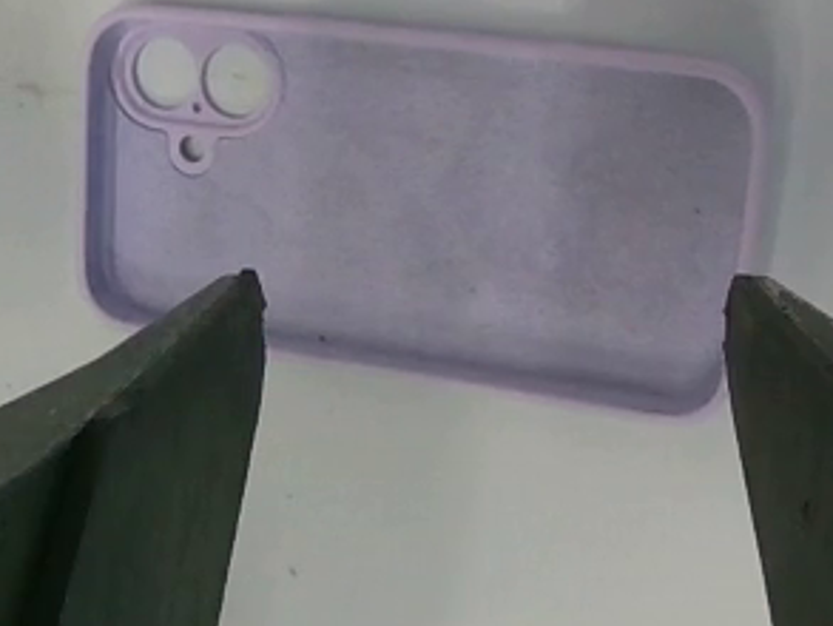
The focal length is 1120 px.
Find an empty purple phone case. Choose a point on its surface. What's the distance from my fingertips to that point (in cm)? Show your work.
Where the fingertips would meet: at (493, 299), depth ≈ 14.9 cm
Empty purple phone case: at (436, 209), depth ≈ 24.3 cm
Forward = object depth - fingertip depth = 24.3 - 14.9 = 9.4 cm
Right of the fingertips ≈ -1.3 cm
Down from the fingertips ≈ -0.9 cm
Total distance = sqrt(forward^2 + right^2 + down^2) = sqrt(9.4^2 + (-1.3)^2 + (-0.9)^2) = 9.5 cm
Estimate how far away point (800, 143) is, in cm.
22.7
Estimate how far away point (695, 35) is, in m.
0.229
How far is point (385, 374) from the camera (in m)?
0.254
